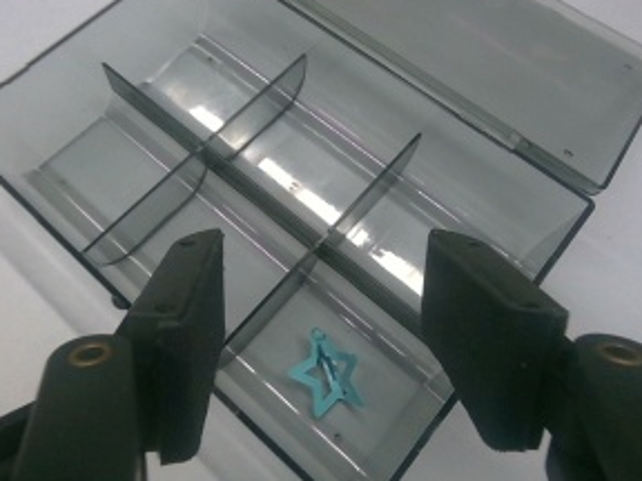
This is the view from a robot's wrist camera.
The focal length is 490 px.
the star clip at pixel (328, 377) depth (mm): 173
the spot at pixel (186, 330) depth (mm): 68
the open box at pixel (134, 136) depth (mm): 203
